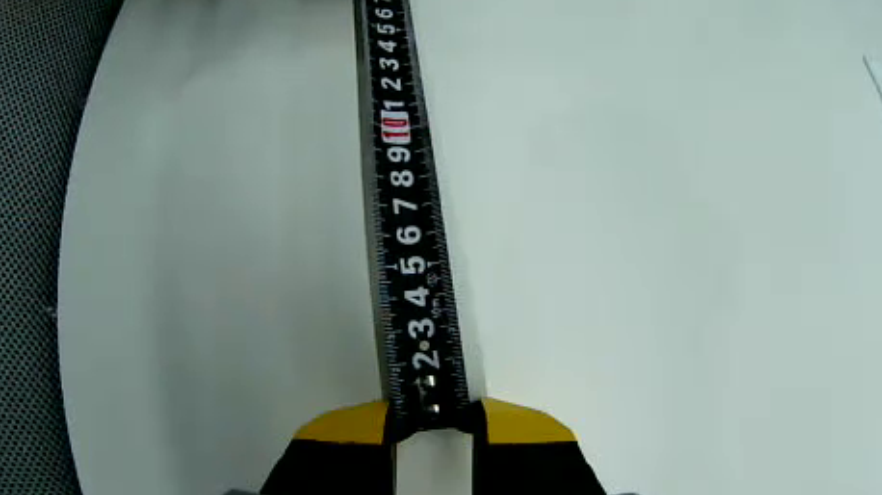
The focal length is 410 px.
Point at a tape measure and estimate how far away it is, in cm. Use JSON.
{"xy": [413, 276], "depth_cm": 11.8}
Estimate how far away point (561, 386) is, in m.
0.12
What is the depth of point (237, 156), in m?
0.15
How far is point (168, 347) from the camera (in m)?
0.13
